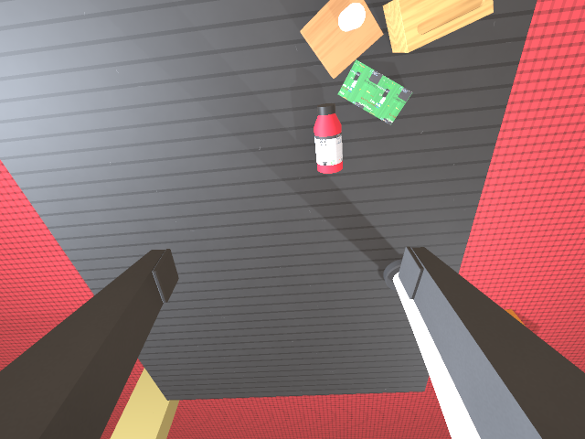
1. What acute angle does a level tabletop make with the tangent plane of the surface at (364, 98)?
16 degrees
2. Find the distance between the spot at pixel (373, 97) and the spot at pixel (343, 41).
10.1 cm
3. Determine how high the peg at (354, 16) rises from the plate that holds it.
5.5 cm
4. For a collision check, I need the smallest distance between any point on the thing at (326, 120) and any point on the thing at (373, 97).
2.0 cm
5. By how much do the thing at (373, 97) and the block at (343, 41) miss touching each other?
0.6 cm
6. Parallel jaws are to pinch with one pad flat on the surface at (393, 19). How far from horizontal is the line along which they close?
0 degrees
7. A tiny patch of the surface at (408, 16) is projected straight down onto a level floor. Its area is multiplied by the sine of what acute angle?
90 degrees
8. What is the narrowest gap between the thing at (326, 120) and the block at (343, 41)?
3.8 cm
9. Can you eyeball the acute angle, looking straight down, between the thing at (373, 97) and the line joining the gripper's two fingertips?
26 degrees
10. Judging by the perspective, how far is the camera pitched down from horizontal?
58 degrees
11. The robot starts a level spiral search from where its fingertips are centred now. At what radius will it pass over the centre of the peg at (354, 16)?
13.3 cm
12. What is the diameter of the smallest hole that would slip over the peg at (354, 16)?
2.6 cm
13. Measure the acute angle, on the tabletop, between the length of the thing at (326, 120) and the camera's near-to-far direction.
9 degrees
